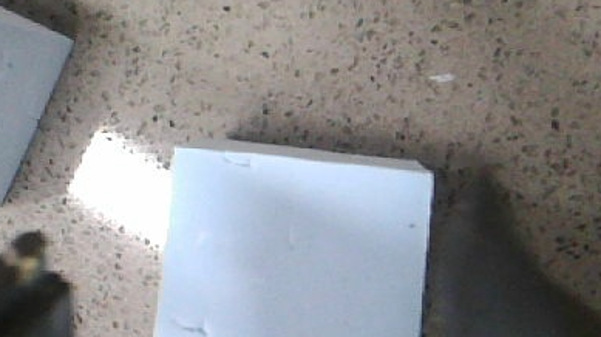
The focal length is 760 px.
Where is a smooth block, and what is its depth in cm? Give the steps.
Position in the image: (291, 300)
Opposite edges: (164, 269), (420, 302)
Size in the image = √((420 - 164)² + (302 - 269)²) = 258 px
Physical size ≈ 5.8 cm
Distance = focal length × physical size / size in the image = 760 × 5.8 / 258 = 17.1 cm
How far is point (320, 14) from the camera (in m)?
0.24
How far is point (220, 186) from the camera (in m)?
0.18
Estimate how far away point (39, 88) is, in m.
0.24
